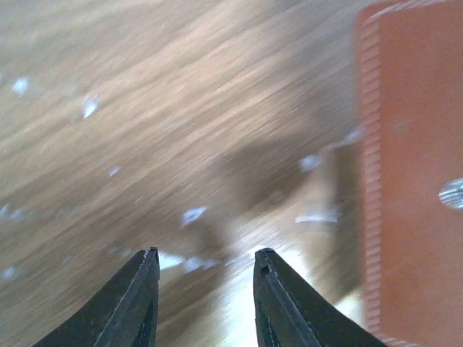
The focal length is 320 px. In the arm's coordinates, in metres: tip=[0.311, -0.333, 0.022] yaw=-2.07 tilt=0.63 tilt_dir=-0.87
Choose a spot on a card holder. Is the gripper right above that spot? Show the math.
Card holder: pixel (415, 177)
Spot straight below the gripper: (198, 263)
Offset right in the image ≈ 0.050 m
Offset up in the image ≈ 0.025 m
Image right, in the arm's axes = (cos(yaw), sin(yaw)) = (cos(-2.07), sin(-2.07)) = (-0.479, -0.878)
Image up, in the arm's axes = (-sin(yaw), cos(yaw)) = (0.878, -0.479)
Move = offset right * image right + offset up * image up = 0.050 * (-0.479, -0.878) + 0.025 * (0.878, -0.479) = (-0.002, -0.056) m
Target = tip + move = (0.311, -0.333) + (-0.002, -0.056) = (0.309, -0.389) m
Distance to move = sqrt((-0.002)^2 + (-0.056)^2) = 0.056 m
Lined up (within 0.02 m)? 0.056 >= 0.02, so no
